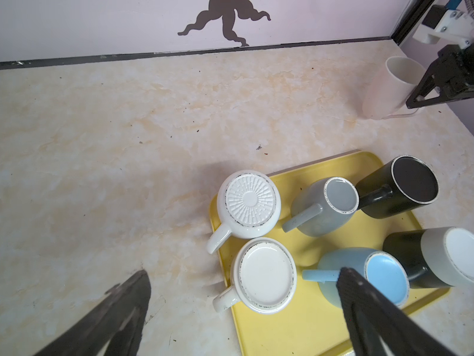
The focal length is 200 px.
To center the yellow tray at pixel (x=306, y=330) on the tool axis, the gripper moves 10 cm to the right and 25 cm down.
In the eye-in-hand camera, the up/down gap between the gripper's aim and the white mug at pixel (x=397, y=79) is 6 cm up.
In the pointing direction, the distance still to close between the jaws and the white mug at pixel (x=397, y=79) is 33 cm.
